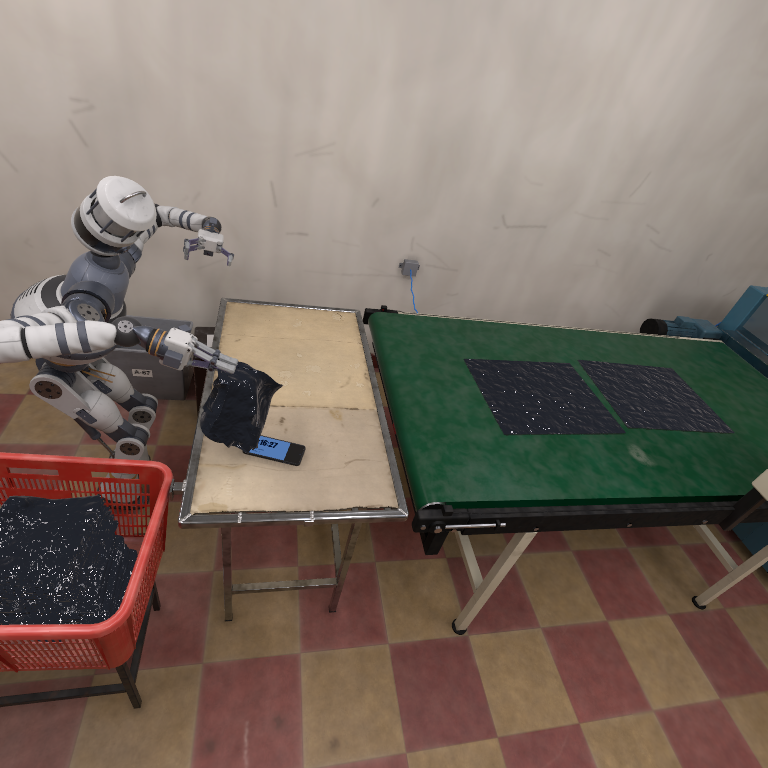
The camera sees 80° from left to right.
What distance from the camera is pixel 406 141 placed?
6.958 ft

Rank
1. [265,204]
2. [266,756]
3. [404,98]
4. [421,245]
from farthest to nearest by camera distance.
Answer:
[421,245]
[265,204]
[404,98]
[266,756]

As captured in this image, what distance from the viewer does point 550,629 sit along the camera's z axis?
1.86m

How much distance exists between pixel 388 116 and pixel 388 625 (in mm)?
2151

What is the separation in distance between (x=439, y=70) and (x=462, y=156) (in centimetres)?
37.8

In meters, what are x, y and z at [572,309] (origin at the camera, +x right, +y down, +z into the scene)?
(1.222, -0.483, 2.943)

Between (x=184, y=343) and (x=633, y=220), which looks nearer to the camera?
(x=184, y=343)

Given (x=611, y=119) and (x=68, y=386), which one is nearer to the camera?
(x=68, y=386)

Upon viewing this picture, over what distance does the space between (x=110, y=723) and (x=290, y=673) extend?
53.7cm

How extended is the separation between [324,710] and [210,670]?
0.40 m

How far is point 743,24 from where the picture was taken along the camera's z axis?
2.04 meters

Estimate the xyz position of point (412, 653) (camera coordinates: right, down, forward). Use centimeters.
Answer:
(10.6, 99.9, 168.3)

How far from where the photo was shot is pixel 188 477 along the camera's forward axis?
1.16 metres

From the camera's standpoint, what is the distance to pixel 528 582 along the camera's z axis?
2004 millimetres

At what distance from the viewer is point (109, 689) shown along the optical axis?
1.29 meters

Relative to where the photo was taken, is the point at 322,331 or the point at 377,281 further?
the point at 377,281

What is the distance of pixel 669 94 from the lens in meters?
2.18

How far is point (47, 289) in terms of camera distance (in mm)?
1326

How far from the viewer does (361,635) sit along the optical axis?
169.5 cm

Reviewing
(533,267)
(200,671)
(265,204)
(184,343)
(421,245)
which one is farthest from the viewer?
(533,267)

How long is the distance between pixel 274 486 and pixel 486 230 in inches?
74.73

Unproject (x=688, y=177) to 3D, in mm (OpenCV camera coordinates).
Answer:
(1661, -1127, 2476)

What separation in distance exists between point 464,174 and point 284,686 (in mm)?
2310
